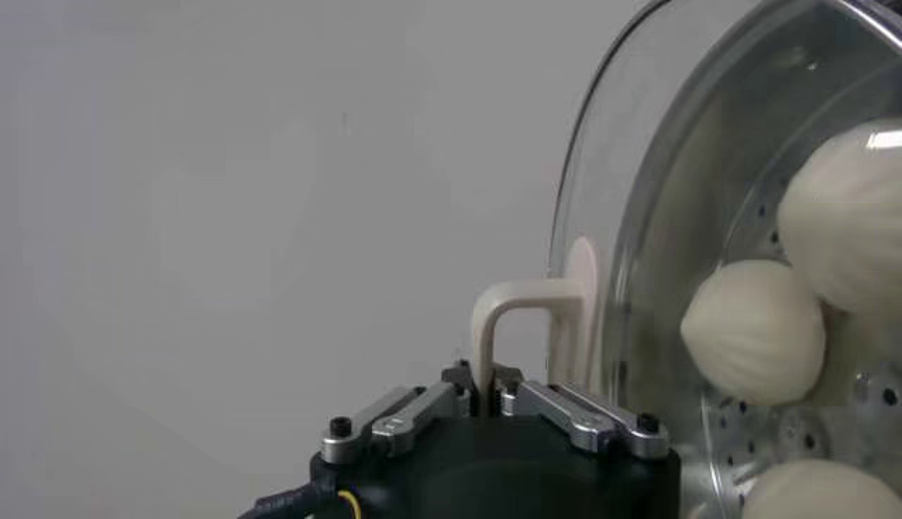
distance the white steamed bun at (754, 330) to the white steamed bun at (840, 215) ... 7.9 centimeters.
